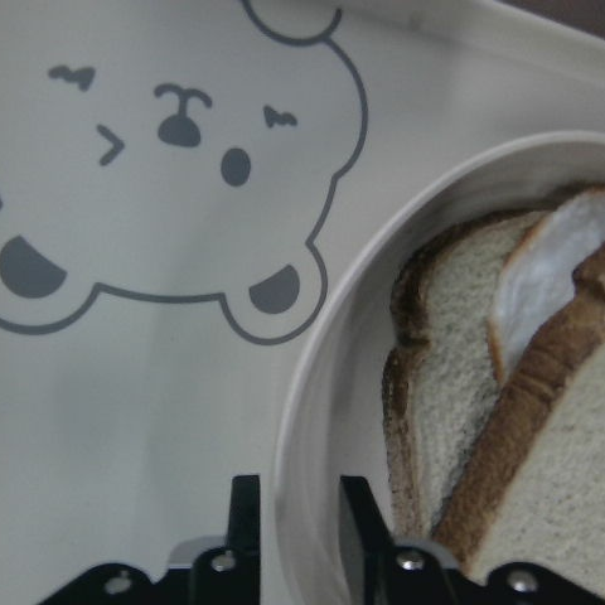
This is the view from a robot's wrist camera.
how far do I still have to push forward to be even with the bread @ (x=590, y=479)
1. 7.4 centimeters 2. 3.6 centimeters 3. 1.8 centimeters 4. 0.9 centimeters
2
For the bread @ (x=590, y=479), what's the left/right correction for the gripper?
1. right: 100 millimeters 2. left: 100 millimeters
1
